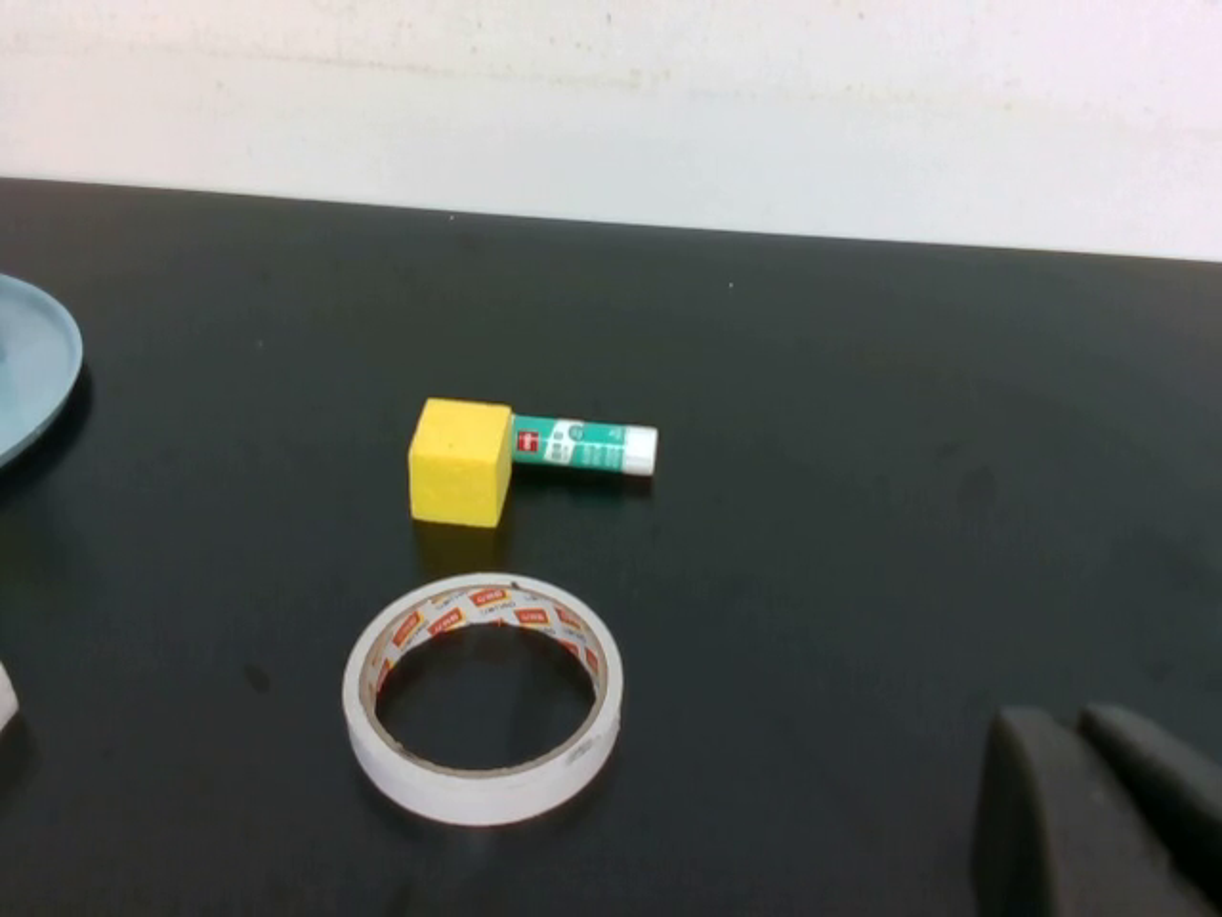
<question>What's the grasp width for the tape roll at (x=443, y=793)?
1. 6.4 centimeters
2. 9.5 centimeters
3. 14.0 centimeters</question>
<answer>2. 9.5 centimeters</answer>
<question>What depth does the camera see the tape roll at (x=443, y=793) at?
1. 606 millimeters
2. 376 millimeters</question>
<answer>2. 376 millimeters</answer>
